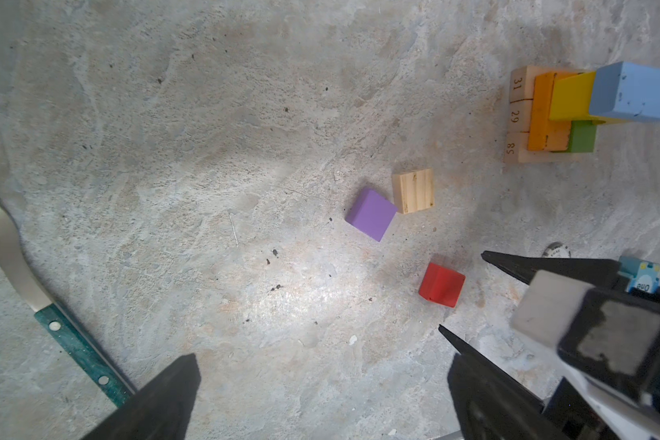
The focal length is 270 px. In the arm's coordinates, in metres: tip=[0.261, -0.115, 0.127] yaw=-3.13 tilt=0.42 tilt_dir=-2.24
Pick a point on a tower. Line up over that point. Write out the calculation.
Tower: at (557, 116)
Where the gripper would land: (278, 261)
Gap right in the image ≈ 0.216 m
Gap up in the image ≈ 0.104 m
Image right, in the arm's axes = (cos(yaw), sin(yaw)) = (cos(-3.13), sin(-3.13)) = (-1.000, -0.012)
Image up, in the arm's axes = (-sin(yaw), cos(yaw)) = (0.012, -1.000)
Move = gap right · image right + gap up · image up = 0.216 · (-1.000, -0.012) + 0.104 · (0.012, -1.000) = (-0.215, -0.107) m
New position = tip + move = (0.261, -0.115) + (-0.215, -0.107) = (0.046, -0.222) m
Length of the move = √((-0.215)² + (-0.107)²) = 0.240 m
Lined up before moving (within 0.02 m)? 0.240 ≥ 0.02, so no
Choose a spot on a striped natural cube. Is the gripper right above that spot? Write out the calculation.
Striped natural cube: at (413, 191)
Where the gripper would land: (278, 261)
Gap right in the image ≈ 0.106 m
Gap up in the image ≈ 0.049 m
Image right, in the arm's axes = (cos(yaw), sin(yaw)) = (cos(-3.13), sin(-3.13)) = (-1.000, -0.012)
Image up, in the arm's axes = (-sin(yaw), cos(yaw)) = (0.012, -1.000)
Move = gap right · image right + gap up · image up = 0.106 · (-1.000, -0.012) + 0.049 · (0.012, -1.000) = (-0.105, -0.050) m
New position = tip + move = (0.261, -0.115) + (-0.105, -0.050) = (0.156, -0.165) m
Length of the move = √((-0.105)² + (-0.050)²) = 0.116 m
Lined up (within 0.02 m)? 0.116 ≥ 0.02, so no
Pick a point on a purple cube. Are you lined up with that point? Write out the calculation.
Purple cube: at (371, 215)
Where the gripper would land: (278, 261)
Gap right in the image ≈ 0.069 m
Gap up in the image ≈ 0.032 m
Image right, in the arm's axes = (cos(yaw), sin(yaw)) = (cos(-3.13), sin(-3.13)) = (-1.000, -0.012)
Image up, in the arm's axes = (-sin(yaw), cos(yaw)) = (0.012, -1.000)
Move = gap right · image right + gap up · image up = 0.069 · (-1.000, -0.012) + 0.032 · (0.012, -1.000) = (-0.069, -0.033) m
New position = tip + move = (0.261, -0.115) + (-0.069, -0.033) = (0.192, -0.148) m
Length of the move = √((-0.069)² + (-0.033)²) = 0.076 m
Lined up (within 0.02 m)? 0.076 ≥ 0.02, so no
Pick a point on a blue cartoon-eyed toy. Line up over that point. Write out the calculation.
Blue cartoon-eyed toy: at (638, 277)
Where the gripper would land: (278, 261)
Gap right in the image ≈ 0.396 m
Gap up in the image ≈ -0.047 m
Image right, in the arm's axes = (cos(yaw), sin(yaw)) = (cos(-3.13), sin(-3.13)) = (-1.000, -0.012)
Image up, in the arm's axes = (-sin(yaw), cos(yaw)) = (0.012, -1.000)
Move = gap right · image right + gap up · image up = 0.396 · (-1.000, -0.012) + (-0.047) · (0.012, -1.000) = (-0.397, 0.042) m
New position = tip + move = (0.261, -0.115) + (-0.397, 0.042) = (-0.136, -0.073) m
Length of the move = √((-0.397)² + 0.042²) = 0.399 m
Lined up before moving (within 0.02 m)? 0.399 ≥ 0.02, so no
